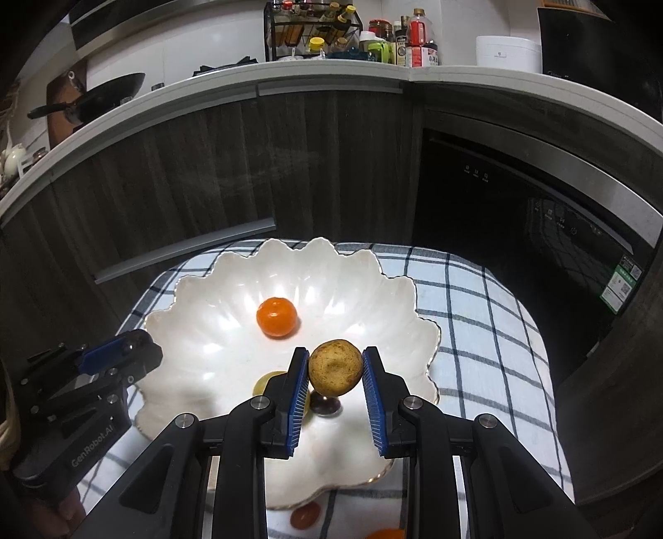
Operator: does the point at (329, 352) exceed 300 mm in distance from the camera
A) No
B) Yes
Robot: A
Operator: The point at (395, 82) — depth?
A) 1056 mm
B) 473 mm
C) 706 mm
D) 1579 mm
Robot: B
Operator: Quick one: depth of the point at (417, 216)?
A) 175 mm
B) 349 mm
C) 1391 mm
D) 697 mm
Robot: D
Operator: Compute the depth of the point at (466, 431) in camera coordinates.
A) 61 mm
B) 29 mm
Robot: A
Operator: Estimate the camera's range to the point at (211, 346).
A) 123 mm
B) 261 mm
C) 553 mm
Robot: B
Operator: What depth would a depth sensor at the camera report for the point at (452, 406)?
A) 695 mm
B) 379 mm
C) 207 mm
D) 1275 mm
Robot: C
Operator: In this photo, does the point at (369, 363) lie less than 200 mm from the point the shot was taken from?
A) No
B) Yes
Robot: B
